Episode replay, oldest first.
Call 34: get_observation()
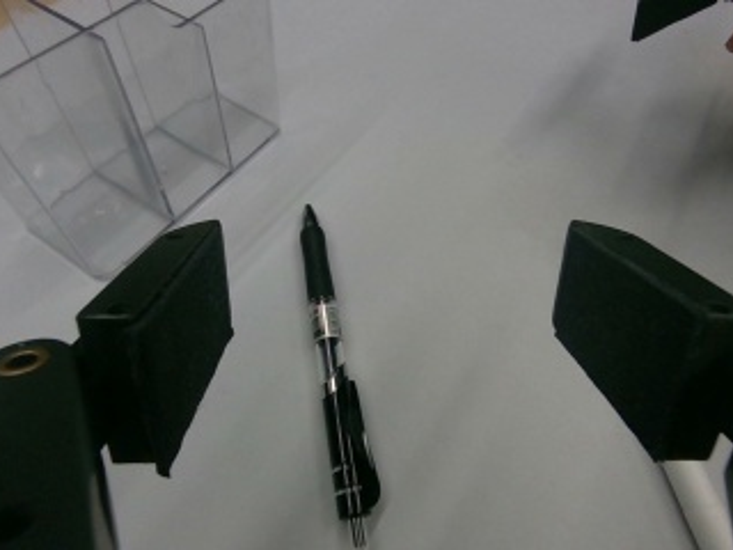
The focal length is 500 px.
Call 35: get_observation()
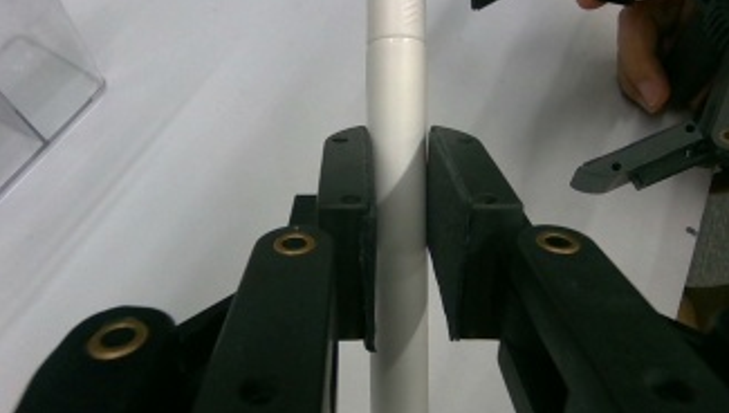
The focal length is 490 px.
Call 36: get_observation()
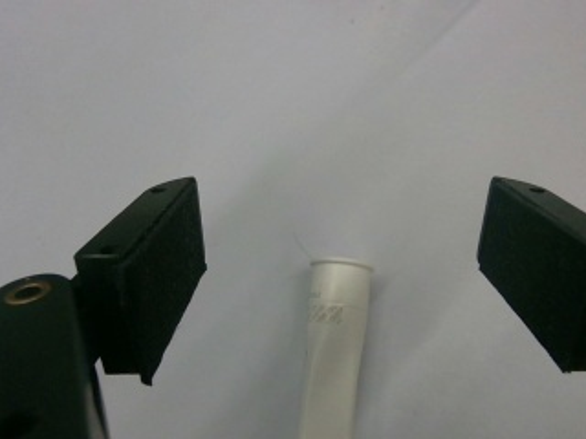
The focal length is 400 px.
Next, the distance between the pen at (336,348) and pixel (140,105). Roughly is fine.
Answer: Approx. 175 mm.
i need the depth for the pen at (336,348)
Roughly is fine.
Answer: Approx. 150 mm.
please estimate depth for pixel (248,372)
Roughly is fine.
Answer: Approx. 172 mm.
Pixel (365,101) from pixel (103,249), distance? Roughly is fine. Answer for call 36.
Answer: Approx. 171 mm.
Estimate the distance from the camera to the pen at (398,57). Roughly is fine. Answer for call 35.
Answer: Approx. 92 mm.
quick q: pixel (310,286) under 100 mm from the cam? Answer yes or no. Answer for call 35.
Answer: Yes.
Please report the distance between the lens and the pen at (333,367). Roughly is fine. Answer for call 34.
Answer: Approx. 198 mm.
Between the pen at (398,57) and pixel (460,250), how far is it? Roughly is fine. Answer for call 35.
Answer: Approx. 39 mm.
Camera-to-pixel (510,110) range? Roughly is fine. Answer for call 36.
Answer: Approx. 198 mm.
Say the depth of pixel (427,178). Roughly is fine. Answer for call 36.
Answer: Approx. 191 mm.
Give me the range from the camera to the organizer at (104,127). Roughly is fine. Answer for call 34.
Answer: Approx. 175 mm.
